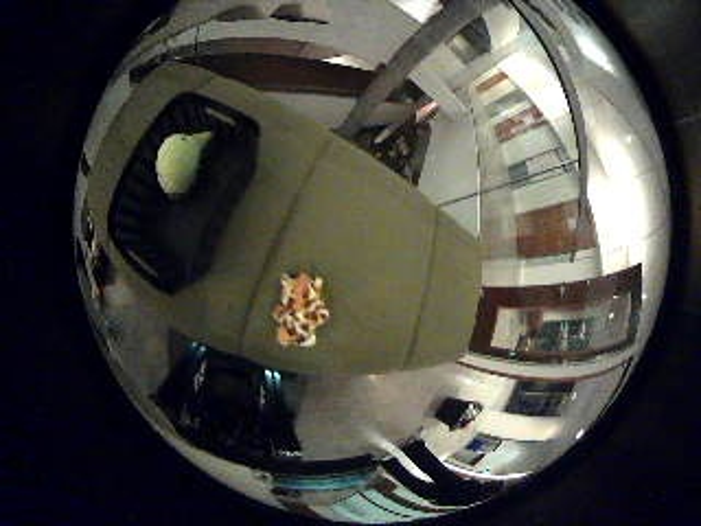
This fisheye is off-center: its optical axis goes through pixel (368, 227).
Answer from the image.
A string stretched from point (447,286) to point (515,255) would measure 181.4cm.
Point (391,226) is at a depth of 58.3cm.
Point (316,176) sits 47.0cm from the camera.
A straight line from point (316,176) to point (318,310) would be 36.7cm long.
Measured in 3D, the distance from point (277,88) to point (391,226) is 469.6cm.
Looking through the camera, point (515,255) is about 165.7cm away.
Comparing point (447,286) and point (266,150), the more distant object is point (447,286).
